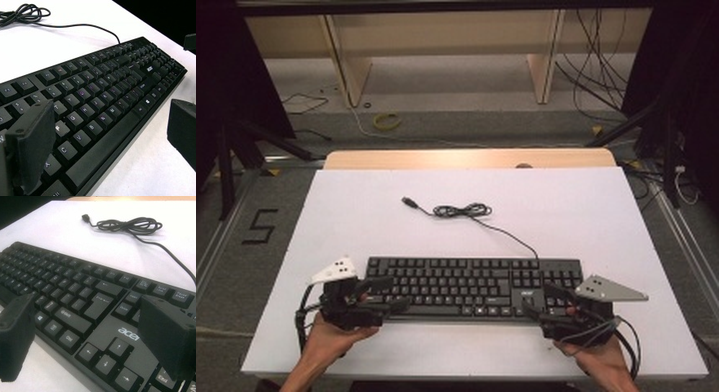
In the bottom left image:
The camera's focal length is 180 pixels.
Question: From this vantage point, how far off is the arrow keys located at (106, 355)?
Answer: It's 15.5 centimetres away.

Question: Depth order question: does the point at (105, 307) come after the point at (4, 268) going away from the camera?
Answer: no

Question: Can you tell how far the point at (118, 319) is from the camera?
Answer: It's 18.1 centimetres away.

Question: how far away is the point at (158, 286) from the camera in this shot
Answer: Roughly 20.1 centimetres.

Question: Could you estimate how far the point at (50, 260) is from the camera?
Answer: The depth is 28.5 centimetres.

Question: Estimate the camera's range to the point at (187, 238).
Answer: The camera is 29.5 centimetres from the point at (187, 238).

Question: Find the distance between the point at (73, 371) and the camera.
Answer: About 16.6 centimetres from the camera.

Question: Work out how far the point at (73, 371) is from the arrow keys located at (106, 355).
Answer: Around 3.8 centimetres, point to point.

